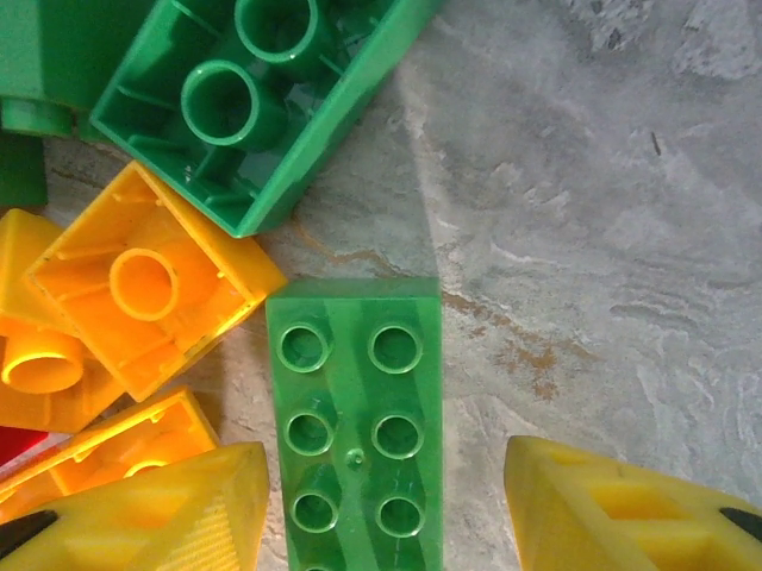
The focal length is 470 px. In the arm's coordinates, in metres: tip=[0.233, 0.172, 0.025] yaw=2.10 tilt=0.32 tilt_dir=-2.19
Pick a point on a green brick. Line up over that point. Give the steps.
Green brick: at (357, 416)
Spot straight below the gripper: (387, 461)
Error right in the image ≈ -0.004 m
Error up in the image ≈ 0.014 m
Image right, in the arm's axes = (cos(yaw), sin(yaw)) = (cos(2.10), sin(2.10)) = (-0.505, 0.863)
Image up, in the arm's axes = (-sin(yaw), cos(yaw)) = (-0.863, -0.505)
Move = error right × image right + error up × image up = -0.004 × (-0.505, 0.863) + 0.014 × (-0.863, -0.505) = (-0.010, -0.011) m
Goal = tip + move = (0.233, 0.172) + (-0.010, -0.011) = (0.223, 0.161) m
Length of the move = √((-0.010)² + (-0.011)²) = 0.015 m
Already lined up (within 0.02 m)? 0.015 < 0.02, so yes
